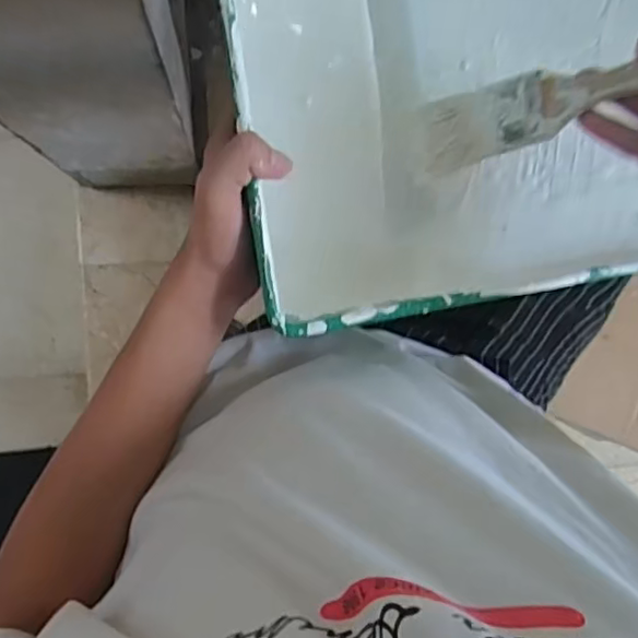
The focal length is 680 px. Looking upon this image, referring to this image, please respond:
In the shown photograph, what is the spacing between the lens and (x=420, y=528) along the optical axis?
248 mm

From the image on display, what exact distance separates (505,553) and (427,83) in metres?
0.297

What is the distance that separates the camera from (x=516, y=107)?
14.14 inches

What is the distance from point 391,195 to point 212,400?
0.172m

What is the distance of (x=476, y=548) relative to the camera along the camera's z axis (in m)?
0.236

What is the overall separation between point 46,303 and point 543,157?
163.6cm

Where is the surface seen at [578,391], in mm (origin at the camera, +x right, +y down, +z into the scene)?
(430, 125, 1122)

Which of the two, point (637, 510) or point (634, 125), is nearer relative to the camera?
point (637, 510)

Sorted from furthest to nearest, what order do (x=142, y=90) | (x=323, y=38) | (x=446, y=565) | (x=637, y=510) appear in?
(x=142, y=90), (x=323, y=38), (x=637, y=510), (x=446, y=565)

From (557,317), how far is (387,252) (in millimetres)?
181

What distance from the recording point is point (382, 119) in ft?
1.417

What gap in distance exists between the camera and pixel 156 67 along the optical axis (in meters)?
0.718

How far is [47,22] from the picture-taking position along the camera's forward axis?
62.8 centimetres

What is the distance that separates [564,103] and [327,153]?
0.144 m

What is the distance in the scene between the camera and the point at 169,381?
38.5cm

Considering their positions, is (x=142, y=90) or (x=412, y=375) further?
(x=142, y=90)

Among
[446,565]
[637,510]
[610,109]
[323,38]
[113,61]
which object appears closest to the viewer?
[446,565]

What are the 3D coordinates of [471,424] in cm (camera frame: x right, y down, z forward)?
(7.6, 5.4, 33.7)

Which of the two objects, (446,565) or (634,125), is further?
(634,125)

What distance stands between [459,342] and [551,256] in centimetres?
9.9

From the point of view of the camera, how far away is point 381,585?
0.214 metres

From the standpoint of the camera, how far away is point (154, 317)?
1.249 ft

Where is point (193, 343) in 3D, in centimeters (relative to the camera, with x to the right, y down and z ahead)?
(-7.2, 1.6, 39.1)
